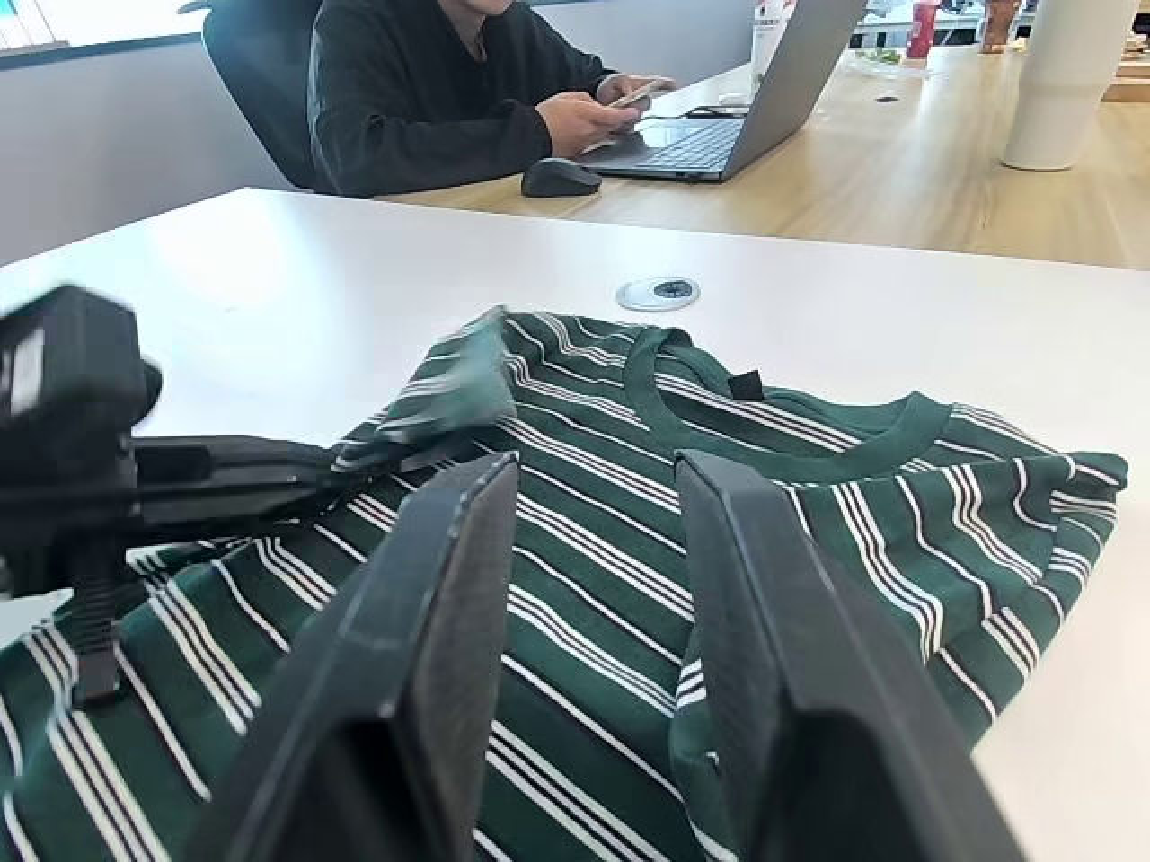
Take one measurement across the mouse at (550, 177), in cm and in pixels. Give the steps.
Physical size ~ 8.7 cm
Edge pixels: (523, 177), (599, 177)
Size in pixels = 599 - 523 = 76 px
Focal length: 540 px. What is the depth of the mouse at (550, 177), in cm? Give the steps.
Distance from the camera = focal length * physical size / size in pixels = 540 * 8.7 / 76 = 61.8 cm
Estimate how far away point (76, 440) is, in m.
0.153
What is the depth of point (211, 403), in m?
0.332
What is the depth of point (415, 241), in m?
0.533
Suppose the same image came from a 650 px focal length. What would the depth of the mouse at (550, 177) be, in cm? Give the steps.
Distance from the camera = focal length * physical size / size in pixels = 650 * 8.7 / 76 = 74.4 cm
